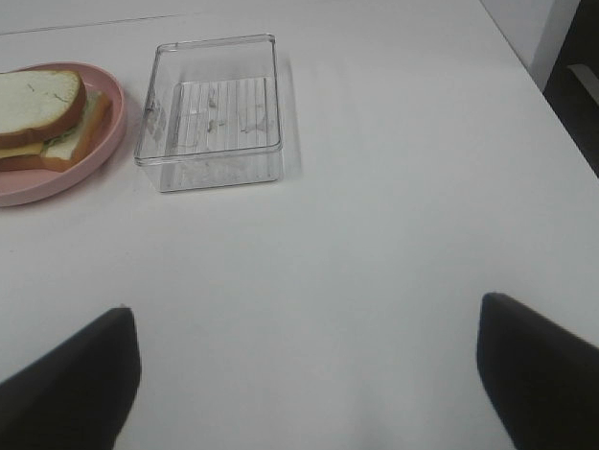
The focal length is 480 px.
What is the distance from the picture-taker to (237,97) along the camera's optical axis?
546 millimetres

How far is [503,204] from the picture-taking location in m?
0.423

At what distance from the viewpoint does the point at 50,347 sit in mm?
372

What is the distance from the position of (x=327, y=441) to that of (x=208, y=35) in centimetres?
52.2

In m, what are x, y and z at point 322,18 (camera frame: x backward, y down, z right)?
(-0.635, -0.275, 0.031)

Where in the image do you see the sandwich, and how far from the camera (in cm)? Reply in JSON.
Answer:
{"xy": [37, 106], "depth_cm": 48.6}

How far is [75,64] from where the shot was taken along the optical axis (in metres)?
0.557

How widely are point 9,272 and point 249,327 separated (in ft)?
0.723

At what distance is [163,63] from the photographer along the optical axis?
0.536 m

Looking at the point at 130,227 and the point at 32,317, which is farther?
the point at 130,227

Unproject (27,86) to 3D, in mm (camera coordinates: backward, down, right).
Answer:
(-508, -146, -287)

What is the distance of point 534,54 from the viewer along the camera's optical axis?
50.6 cm

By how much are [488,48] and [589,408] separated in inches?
22.47

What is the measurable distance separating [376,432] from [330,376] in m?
0.046

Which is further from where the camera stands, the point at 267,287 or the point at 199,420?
the point at 267,287

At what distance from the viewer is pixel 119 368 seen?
4.26 inches

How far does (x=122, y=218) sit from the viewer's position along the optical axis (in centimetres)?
44.7

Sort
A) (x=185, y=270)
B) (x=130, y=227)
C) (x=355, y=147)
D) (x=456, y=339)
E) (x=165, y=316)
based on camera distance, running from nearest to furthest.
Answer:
(x=456, y=339)
(x=165, y=316)
(x=185, y=270)
(x=130, y=227)
(x=355, y=147)
